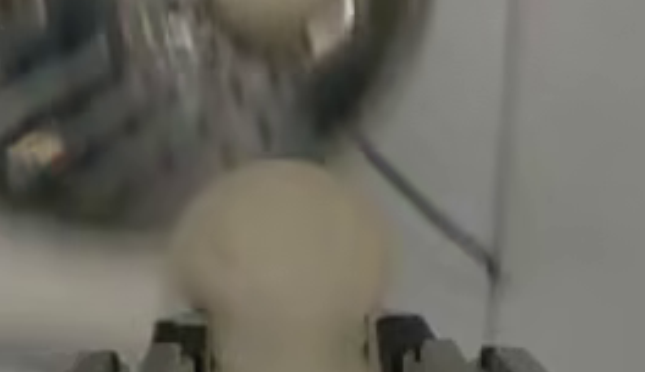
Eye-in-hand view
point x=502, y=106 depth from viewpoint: 66 cm
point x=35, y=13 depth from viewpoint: 37 cm
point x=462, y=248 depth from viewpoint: 63 cm
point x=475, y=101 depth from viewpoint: 65 cm
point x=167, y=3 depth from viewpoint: 40 cm
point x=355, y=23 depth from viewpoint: 38 cm
